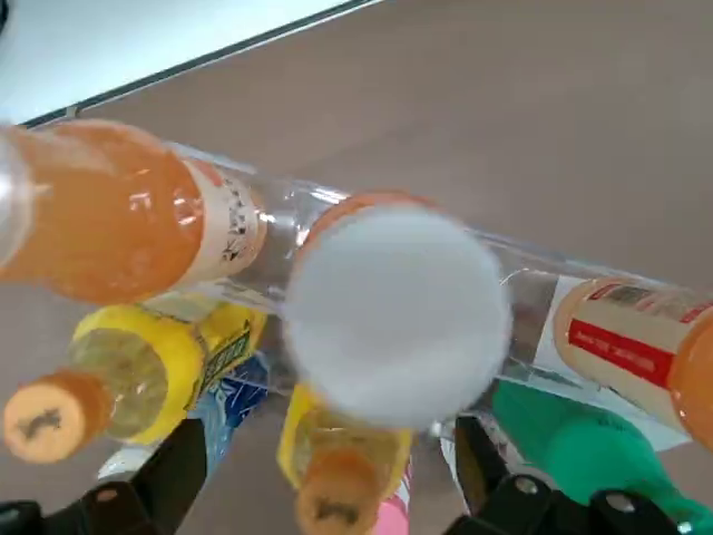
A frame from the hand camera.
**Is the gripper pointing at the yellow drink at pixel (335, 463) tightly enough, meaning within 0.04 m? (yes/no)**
yes

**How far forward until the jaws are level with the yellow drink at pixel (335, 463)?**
The approach depth from the fingertips to the yellow drink at pixel (335, 463) is about 1.0 cm.

